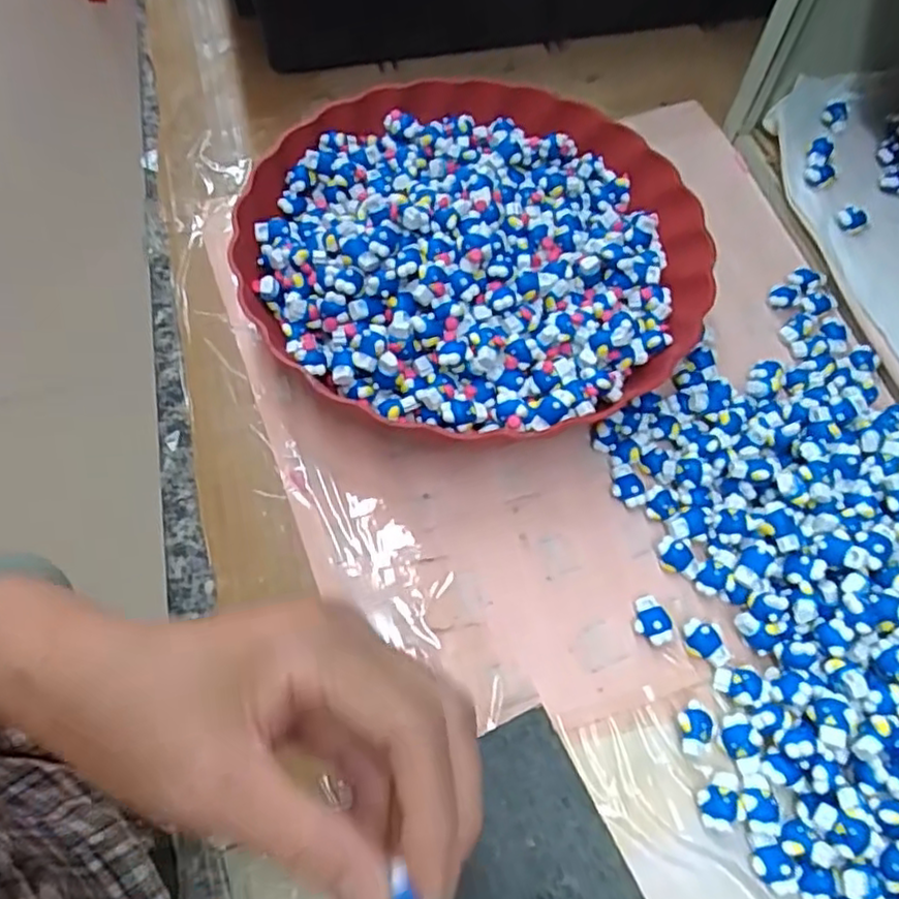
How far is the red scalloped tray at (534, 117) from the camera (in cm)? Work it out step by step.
Opposite edges: (227, 259), (714, 259)
Physical span: about 26.9 cm
Apparent span = 714 - 227 = 487 px
Focal length: about 690 px
Depth = focal length * physical span / apparent span = 690 * 26.9 / 487 = 38.1 cm
